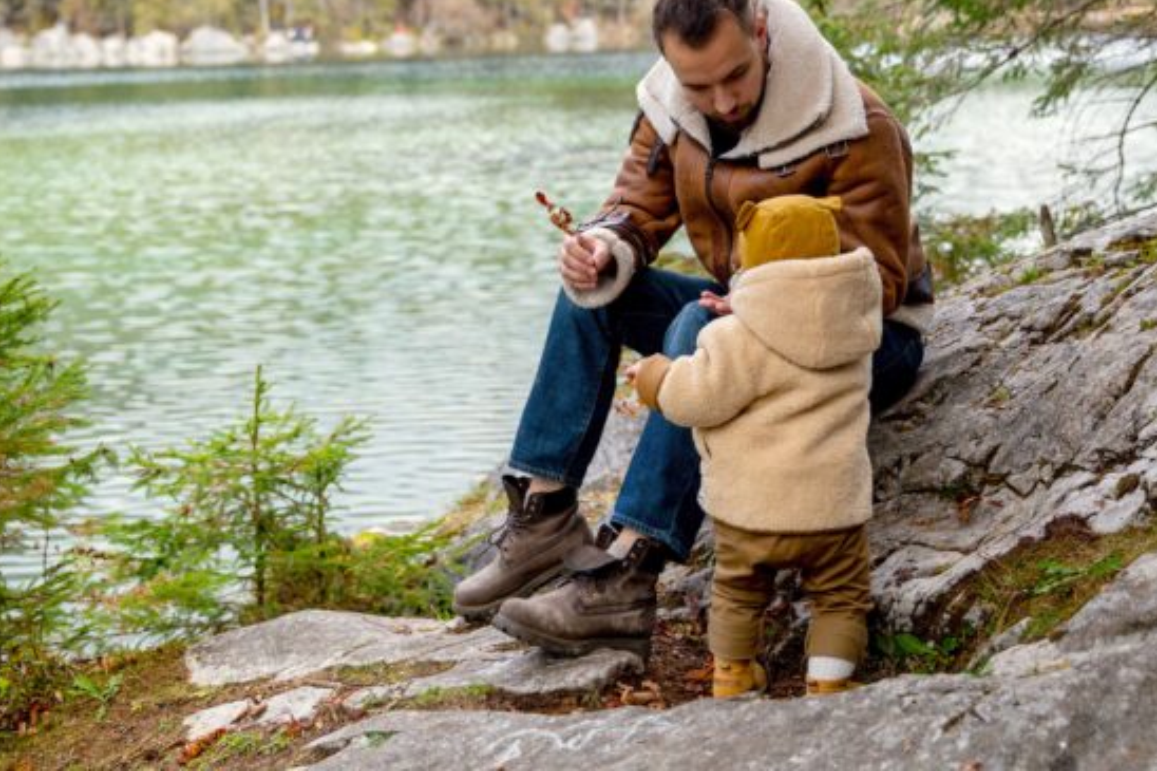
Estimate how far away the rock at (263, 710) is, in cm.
338.3
